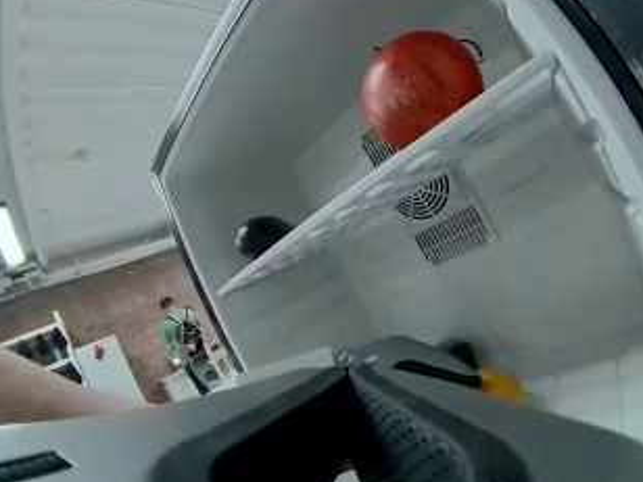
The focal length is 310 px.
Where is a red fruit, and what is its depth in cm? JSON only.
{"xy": [424, 76], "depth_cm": 16.4}
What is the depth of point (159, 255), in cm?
397.1
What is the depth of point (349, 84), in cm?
35.5
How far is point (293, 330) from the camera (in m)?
0.365
